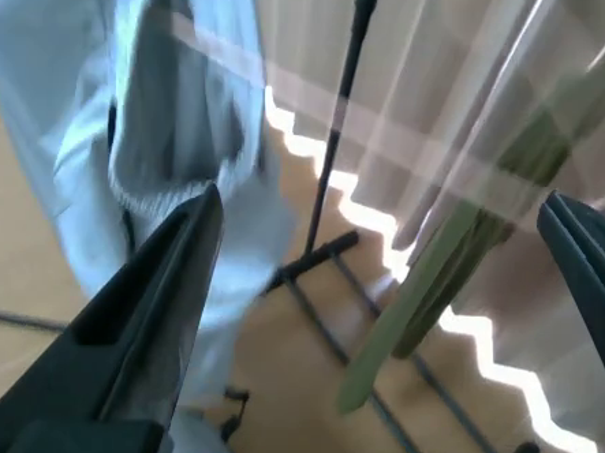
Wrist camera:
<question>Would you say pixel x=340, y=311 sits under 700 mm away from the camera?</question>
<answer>No.</answer>
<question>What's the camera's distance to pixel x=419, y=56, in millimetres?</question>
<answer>About 850 mm.</answer>
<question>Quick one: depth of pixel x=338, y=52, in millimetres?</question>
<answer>About 1034 mm.</answer>
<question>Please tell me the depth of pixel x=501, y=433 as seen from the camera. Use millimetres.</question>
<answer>About 1032 mm.</answer>
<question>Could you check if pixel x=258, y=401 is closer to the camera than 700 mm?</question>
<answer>No.</answer>
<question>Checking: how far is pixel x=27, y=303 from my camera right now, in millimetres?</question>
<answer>About 1171 mm.</answer>
